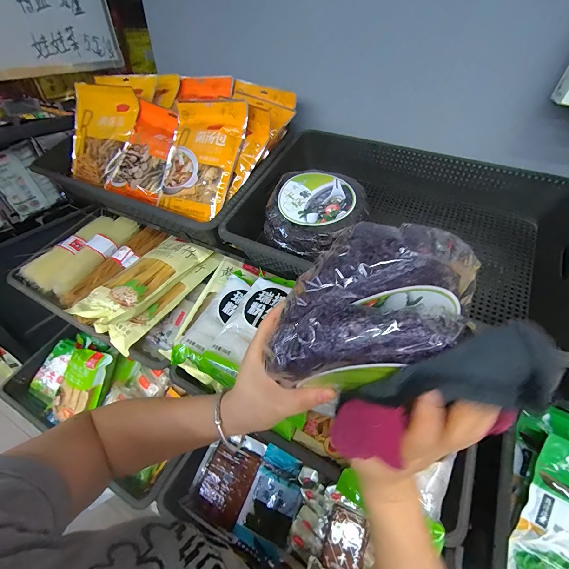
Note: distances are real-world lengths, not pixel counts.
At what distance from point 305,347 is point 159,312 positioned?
1.752ft

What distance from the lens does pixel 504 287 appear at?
1.700 ft

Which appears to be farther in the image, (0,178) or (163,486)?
(0,178)

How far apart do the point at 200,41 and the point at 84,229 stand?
3.046 feet

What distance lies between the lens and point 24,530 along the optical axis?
7.71 inches

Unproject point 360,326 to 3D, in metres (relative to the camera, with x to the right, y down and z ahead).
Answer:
(0.051, 0.028, 0.189)

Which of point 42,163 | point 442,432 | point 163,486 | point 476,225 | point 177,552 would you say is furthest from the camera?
point 42,163

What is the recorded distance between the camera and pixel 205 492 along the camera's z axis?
70.6 centimetres

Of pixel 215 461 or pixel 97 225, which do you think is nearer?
pixel 215 461

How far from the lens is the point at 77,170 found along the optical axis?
30.53 inches

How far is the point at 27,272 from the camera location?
78.1 centimetres

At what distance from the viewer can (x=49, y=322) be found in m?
0.94

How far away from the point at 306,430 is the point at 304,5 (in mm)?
1737

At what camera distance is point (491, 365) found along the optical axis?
0.547 feet

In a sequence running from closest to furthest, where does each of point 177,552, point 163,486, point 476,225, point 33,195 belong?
point 177,552, point 476,225, point 163,486, point 33,195

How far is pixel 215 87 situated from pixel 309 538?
110.6 cm

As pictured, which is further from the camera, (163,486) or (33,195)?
(33,195)

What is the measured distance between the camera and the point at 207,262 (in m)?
0.74

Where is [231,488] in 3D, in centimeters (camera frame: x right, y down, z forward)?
(-13.1, 50.7, 70.6)

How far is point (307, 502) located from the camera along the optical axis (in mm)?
618

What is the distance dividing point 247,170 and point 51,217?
0.77 metres

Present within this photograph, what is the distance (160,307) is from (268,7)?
4.738 feet

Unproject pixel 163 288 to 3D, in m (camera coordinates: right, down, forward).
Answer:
(-0.275, 0.009, 0.652)
